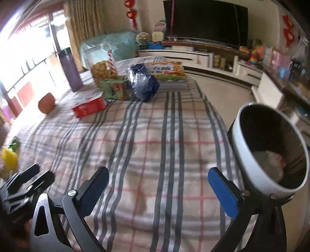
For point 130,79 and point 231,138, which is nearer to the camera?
point 231,138

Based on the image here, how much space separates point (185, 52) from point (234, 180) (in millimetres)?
1691

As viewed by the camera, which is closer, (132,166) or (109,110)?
(132,166)

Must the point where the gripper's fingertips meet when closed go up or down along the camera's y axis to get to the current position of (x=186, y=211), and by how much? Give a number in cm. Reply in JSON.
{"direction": "down", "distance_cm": 5.0}

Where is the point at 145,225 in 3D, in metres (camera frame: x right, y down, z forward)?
(-0.013, 0.100, 0.101)

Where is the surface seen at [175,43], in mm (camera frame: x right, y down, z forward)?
(258, -1252, 1306)

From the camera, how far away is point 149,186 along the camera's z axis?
0.135 m

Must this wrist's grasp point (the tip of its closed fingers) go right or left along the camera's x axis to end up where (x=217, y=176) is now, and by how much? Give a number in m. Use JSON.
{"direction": "right", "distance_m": 0.047}

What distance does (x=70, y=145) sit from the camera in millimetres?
192

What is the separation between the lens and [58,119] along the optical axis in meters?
0.262

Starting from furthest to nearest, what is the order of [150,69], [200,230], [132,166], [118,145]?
1. [150,69]
2. [118,145]
3. [132,166]
4. [200,230]

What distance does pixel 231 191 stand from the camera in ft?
0.204

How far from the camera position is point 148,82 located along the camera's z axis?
8.19 inches

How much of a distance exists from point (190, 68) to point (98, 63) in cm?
149.2

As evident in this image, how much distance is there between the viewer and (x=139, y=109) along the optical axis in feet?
0.732

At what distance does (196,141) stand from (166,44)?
5.864 ft

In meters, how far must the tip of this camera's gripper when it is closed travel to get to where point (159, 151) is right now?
0.037

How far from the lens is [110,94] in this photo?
27.1 cm

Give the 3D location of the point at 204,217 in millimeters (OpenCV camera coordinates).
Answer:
(51, 92, 99)

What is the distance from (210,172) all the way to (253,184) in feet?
0.288

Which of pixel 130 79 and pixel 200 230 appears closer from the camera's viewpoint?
pixel 200 230

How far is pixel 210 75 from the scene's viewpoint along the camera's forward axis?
1369mm

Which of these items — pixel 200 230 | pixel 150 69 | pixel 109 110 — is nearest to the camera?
pixel 200 230

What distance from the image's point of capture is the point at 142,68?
0.721ft

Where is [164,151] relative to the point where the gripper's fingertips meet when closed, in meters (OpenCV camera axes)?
(0.008, -0.011, 0.034)

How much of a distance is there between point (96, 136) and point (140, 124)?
0.085 metres

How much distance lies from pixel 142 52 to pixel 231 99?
59.54 inches
